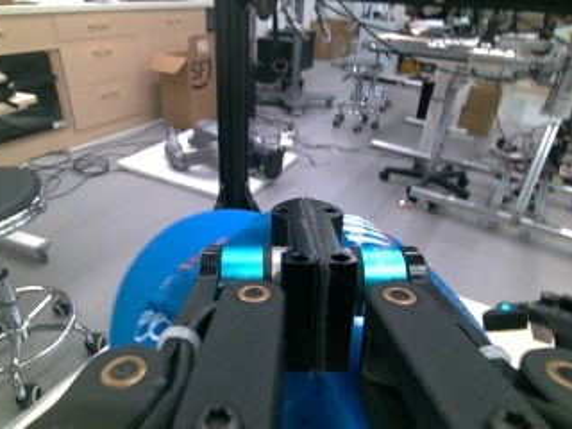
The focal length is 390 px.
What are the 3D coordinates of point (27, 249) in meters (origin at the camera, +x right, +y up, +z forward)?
(-1.027, -0.139, 1.483)

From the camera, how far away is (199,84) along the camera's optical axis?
107.71 inches

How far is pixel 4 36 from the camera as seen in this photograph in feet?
6.510

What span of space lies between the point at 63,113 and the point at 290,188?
154.3cm

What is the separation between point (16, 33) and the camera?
6.650 ft

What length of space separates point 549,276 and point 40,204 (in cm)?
187.3

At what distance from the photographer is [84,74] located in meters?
2.428

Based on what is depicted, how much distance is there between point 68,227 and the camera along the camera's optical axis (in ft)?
5.614

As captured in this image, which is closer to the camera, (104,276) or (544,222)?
(104,276)

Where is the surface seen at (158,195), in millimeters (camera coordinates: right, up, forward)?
(-676, 99, 2017)

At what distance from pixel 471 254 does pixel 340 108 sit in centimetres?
196.4

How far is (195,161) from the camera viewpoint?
222.4 centimetres

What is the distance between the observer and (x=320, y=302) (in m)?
0.085

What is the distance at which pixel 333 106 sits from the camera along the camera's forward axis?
361.6cm

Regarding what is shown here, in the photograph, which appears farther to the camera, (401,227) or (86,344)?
(401,227)

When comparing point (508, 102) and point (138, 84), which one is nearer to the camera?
point (138, 84)

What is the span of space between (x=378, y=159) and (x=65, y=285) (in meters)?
1.974
